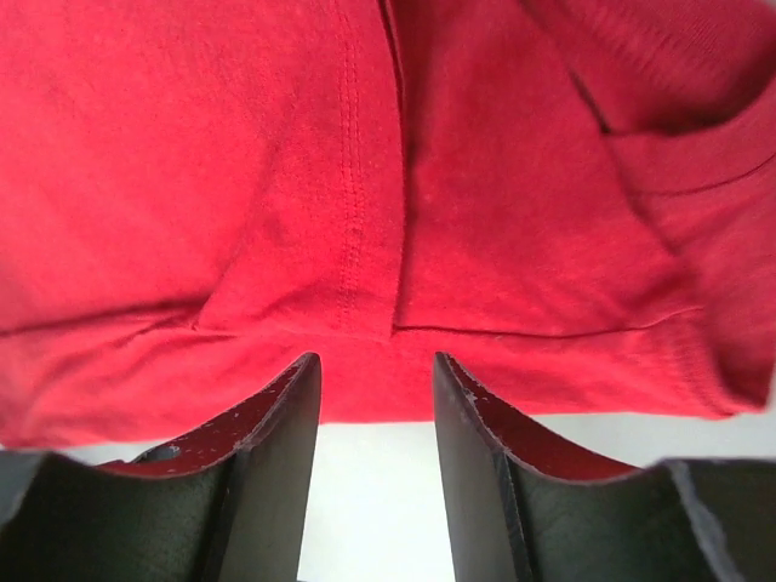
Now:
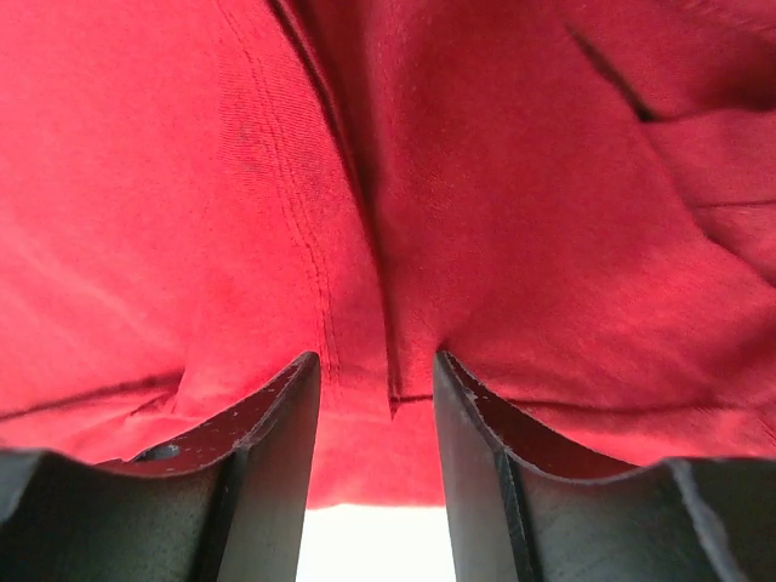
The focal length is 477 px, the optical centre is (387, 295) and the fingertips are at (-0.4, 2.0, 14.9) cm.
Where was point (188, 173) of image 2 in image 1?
[260, 124]
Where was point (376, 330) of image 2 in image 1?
[393, 265]
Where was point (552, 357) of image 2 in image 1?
[520, 297]
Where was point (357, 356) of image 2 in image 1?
[373, 285]
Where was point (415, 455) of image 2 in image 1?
[400, 378]
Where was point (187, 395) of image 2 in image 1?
[211, 313]
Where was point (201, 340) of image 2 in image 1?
[239, 262]
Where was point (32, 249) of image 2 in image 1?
[84, 170]
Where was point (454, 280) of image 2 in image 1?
[458, 231]
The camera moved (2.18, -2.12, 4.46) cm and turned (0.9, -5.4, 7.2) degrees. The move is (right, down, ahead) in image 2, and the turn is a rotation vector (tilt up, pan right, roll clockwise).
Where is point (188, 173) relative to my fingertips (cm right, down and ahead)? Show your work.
In image 1: (260, 124)
Lens distortion: small
Without the rotation = (260, 124) rotated by (-0.9, 5.4, -7.2) degrees = (288, 150)
Shift in x = 288 − 188 = 100 px
Pixels from centre = 288 − 387 = -99 px
Depth = (focal length × move right − pixels from centre × move ahead) / shift = (477 × 2.18 − (-99) × 4.46) / 100 = (1039.86 − (-441.54)) / 100 = 1481.4 / 100 = 14.8 cm
Right of the camera = (x − centre x) × depth / focal length = (188 − 387) × 14.8 / 477 = -6.2 cm
Down from the camera = (y − centre y) × depth / focal length = (173 − 295) × 14.8 / 477 = -3.8 cm
From the fingertips = (right, down, depth) − fingertips = (-6.2, -3.8, 14.8) − (-0.4, 2.0, 14.9) = (-5.8, -5.8, -0.1) cm
Between the fingers? no
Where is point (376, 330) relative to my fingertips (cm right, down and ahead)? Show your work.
In image 1: (393, 265)
Lens distortion: small
Without the rotation = (393, 265) rotated by (-0.9, 5.4, -7.2) degrees = (435, 269)
Shift in y = 269 − 330 = -61 px
Pixels from centre = 269 − 295 = -26 px
Depth = (focal length × move down − pixels from centre × move ahead) / shift = (477 × (-2.12) − (-26) × 4.46) / (-61) = (-1011.24 − (-115.96)) / (-61) = -895.28 / (-61) = 14.7 cm
Right of the camera = (x − centre x) × depth / focal length = (376 − 387) × 14.7 / 477 = -0.3 cm
Down from the camera = (y − centre y) × depth / focal length = (330 − 295) × 14.7 / 477 = 1.1 cm
From the fingertips = (right, down, depth) − fingertips = (-0.3, 1.1, 14.7) − (-0.4, 2.0, 14.9) = (0.1, -0.9, -0.2) cm
Between the fingers? maybe
